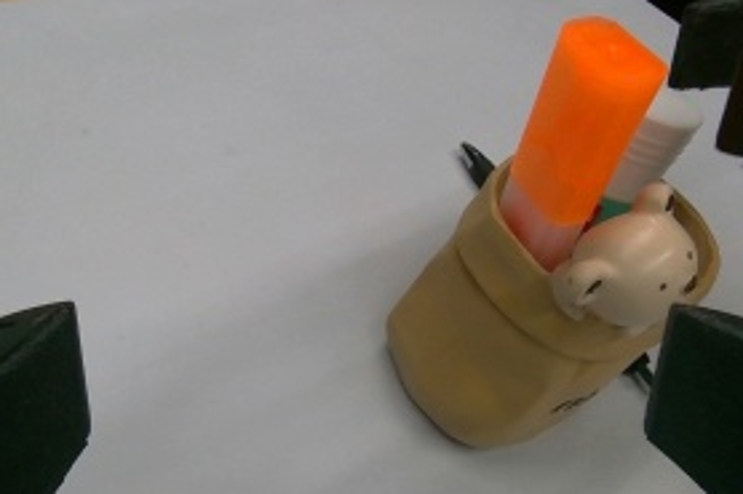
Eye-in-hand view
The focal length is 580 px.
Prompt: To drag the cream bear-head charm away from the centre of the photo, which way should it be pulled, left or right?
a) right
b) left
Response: a) right

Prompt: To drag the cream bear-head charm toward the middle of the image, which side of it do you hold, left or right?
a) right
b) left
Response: b) left

